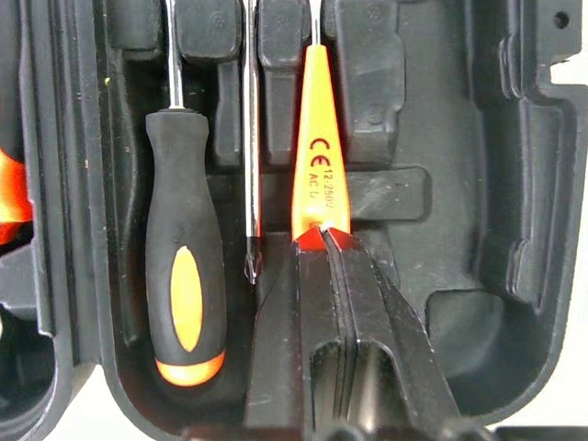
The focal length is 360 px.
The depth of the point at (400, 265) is 5 inches.
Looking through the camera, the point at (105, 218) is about 4 inches away.
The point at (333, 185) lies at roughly 4 inches from the camera.
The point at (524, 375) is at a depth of 4 inches.
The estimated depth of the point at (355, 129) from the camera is 4 inches.
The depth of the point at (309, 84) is 4 inches.
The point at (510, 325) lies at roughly 5 inches from the camera.
